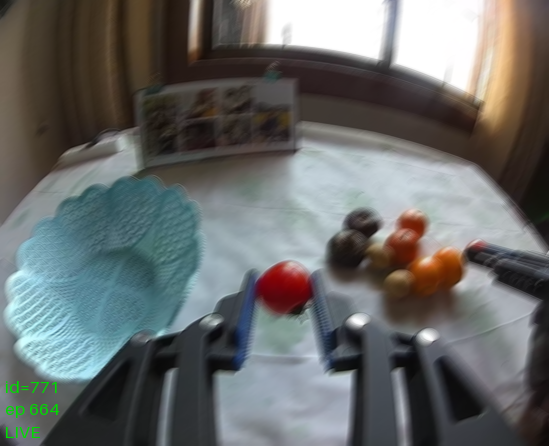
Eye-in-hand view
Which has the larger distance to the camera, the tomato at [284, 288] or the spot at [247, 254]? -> the spot at [247, 254]
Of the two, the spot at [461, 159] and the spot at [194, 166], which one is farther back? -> the spot at [461, 159]
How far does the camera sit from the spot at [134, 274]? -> 19.1 cm
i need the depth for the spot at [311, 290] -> 11.0 cm
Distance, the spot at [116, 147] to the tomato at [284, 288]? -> 50.9 cm
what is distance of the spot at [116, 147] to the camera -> 40.8 cm
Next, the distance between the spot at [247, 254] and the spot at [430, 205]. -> 30.5 cm
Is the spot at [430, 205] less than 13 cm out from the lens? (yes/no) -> no
